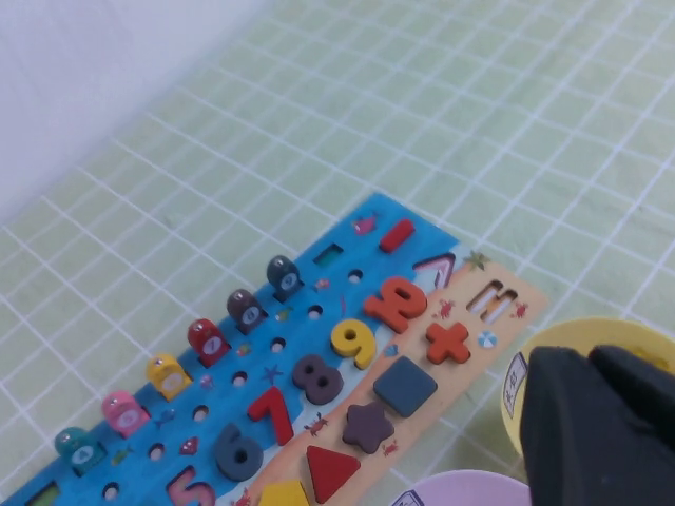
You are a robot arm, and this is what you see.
Q1. Would you need to add to the yellow bowl at [580, 334]'s x-coordinate to reach the centre's x?
A1. no

Q2. If you cut the picture in two and binned the half without the part of the yellow bowl at [580, 334], which half, right or left, did you bin?
A2. left

